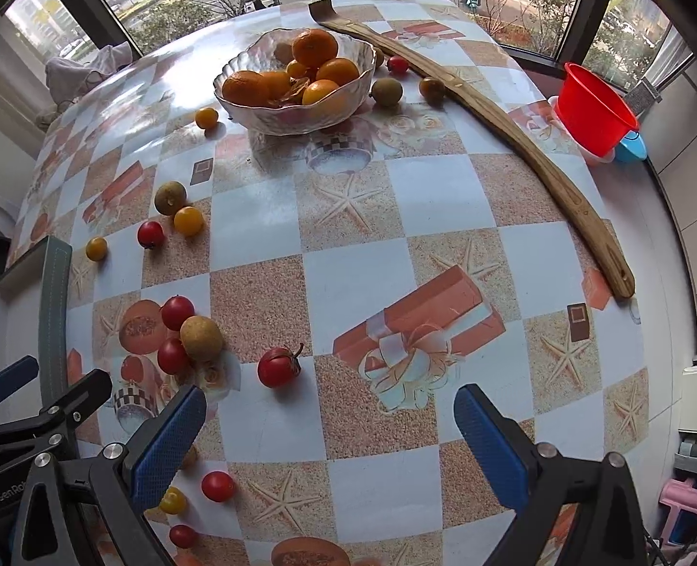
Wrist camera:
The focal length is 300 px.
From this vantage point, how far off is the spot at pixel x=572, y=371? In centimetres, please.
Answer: About 15.2 centimetres.
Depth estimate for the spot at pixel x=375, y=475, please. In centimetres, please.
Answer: About 14.6 centimetres.
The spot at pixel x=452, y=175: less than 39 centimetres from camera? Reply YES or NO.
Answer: YES.
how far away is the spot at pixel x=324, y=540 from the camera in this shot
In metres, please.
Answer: About 0.133 metres.
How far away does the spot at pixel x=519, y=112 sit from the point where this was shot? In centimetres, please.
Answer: About 20.9 centimetres.
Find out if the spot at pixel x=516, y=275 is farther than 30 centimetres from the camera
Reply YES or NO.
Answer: NO.
